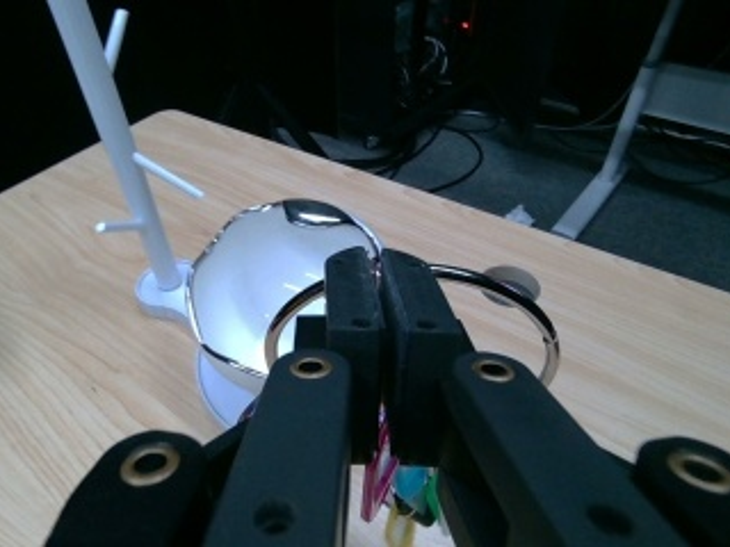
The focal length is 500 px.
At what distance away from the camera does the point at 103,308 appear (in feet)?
1.37

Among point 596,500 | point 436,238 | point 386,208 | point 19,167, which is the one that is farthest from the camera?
point 19,167

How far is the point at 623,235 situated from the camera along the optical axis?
4.768 feet

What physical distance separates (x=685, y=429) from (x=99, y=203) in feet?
1.85

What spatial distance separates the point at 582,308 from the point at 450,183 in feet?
4.27

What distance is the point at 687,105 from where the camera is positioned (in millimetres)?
1385

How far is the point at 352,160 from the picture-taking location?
1.72m

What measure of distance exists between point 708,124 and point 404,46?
0.93 m

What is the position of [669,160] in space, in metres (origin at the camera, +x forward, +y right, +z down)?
(1.717, 1.015, -0.378)

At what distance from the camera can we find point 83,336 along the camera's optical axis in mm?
395

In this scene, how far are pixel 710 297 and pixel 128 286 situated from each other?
0.49 metres

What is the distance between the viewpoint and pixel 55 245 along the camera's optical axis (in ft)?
1.58

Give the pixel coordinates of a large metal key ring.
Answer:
[525, 311]

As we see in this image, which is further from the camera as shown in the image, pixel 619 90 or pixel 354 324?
pixel 619 90

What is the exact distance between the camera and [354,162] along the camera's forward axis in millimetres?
1713

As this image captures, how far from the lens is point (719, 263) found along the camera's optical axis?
1.37 meters

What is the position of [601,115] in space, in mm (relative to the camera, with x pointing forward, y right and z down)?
(1803, 832, -561)

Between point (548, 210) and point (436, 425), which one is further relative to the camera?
point (548, 210)
